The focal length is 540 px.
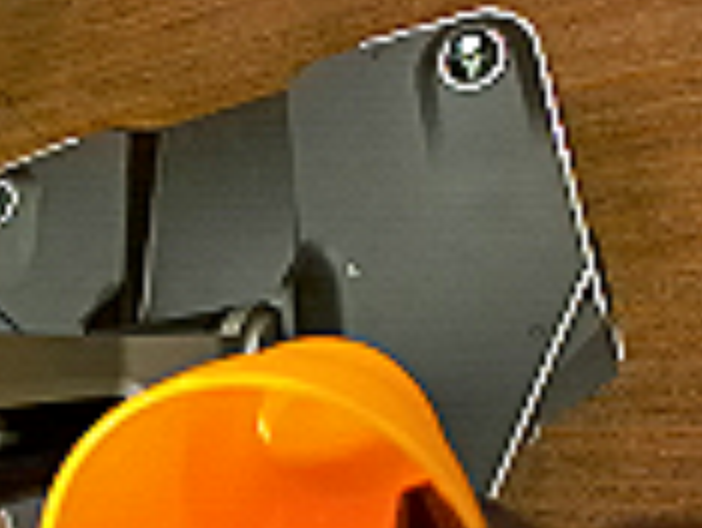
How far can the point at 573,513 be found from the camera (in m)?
0.614

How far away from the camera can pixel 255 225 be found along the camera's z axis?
53.8cm

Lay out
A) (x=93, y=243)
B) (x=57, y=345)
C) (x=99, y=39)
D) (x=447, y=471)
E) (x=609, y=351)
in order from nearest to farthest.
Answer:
(x=447, y=471) < (x=57, y=345) < (x=609, y=351) < (x=93, y=243) < (x=99, y=39)

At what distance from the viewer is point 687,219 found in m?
0.574

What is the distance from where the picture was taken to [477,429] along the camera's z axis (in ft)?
1.245

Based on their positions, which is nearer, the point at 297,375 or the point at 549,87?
the point at 297,375

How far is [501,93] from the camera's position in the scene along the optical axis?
17.68 inches

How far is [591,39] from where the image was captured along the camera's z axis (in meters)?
0.620

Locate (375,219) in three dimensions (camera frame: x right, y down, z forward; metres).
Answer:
(0.020, -0.038, 0.458)

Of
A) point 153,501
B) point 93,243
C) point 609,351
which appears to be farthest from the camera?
point 93,243

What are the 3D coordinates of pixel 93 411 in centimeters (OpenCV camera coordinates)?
(-14.8, 8.5, 31.2)

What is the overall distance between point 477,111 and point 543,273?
0.149 m

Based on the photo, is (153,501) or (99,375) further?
(99,375)

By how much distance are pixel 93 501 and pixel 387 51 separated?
45.7cm

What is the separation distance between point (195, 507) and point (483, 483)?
27.0 cm

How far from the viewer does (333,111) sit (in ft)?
1.642

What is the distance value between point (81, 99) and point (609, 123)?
0.799 m

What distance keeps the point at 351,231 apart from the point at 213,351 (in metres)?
0.155

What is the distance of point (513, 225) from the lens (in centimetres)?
41.9

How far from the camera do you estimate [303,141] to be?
503 mm

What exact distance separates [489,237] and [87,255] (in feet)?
1.341

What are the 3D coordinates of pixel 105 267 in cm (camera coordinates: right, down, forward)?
(-24.9, 0.3, 55.3)
